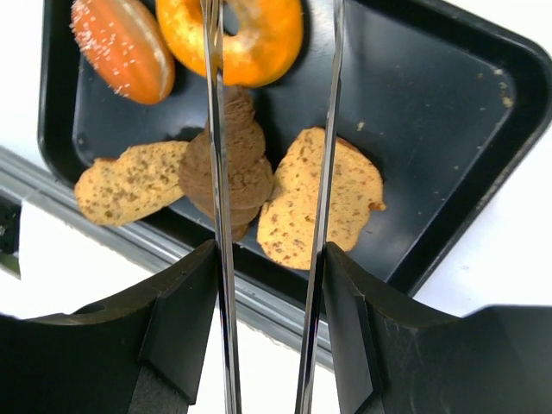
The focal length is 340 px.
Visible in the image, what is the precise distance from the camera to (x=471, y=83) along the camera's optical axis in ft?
0.706

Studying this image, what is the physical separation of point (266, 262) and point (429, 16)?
22.0 centimetres

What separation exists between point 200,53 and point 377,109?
4.90 inches

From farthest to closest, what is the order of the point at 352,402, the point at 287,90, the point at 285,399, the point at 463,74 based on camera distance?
the point at 285,399 → the point at 287,90 → the point at 463,74 → the point at 352,402

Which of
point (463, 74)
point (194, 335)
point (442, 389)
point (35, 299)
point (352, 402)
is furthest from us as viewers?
point (35, 299)

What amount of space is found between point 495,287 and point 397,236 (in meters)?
0.087

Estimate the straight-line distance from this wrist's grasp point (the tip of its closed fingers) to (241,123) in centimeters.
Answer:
10.1

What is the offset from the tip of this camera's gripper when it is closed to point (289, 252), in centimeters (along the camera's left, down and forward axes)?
(-1.0, 1.9, 12.2)

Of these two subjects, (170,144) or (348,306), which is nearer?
(348,306)

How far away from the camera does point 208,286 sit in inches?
4.96

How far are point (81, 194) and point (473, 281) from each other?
318 mm

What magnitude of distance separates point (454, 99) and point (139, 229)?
0.300 metres

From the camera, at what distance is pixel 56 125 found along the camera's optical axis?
0.963 ft

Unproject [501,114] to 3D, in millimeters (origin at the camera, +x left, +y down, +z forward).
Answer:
(-141, -59, 217)

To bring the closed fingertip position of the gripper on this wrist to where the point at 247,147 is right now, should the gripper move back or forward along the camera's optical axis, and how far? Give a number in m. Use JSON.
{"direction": "forward", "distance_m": 0.072}

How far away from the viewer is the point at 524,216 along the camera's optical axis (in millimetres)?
238

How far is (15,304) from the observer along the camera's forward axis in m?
0.437

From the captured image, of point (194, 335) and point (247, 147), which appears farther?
point (247, 147)

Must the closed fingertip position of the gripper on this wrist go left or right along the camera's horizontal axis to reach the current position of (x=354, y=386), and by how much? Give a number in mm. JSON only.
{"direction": "right", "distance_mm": 23}

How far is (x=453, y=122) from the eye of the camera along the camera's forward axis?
0.227 metres

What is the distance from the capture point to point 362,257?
283 mm

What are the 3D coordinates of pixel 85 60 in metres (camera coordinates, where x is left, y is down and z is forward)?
(0.163, -0.119, 0.276)

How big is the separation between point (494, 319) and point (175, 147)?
0.256 m

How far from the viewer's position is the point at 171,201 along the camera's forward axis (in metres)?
0.287

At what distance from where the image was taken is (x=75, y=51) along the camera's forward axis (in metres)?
0.272

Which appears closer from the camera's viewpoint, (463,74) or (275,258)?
(463,74)

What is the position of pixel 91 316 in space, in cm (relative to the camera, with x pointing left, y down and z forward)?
(3.8, 2.2, 6.7)
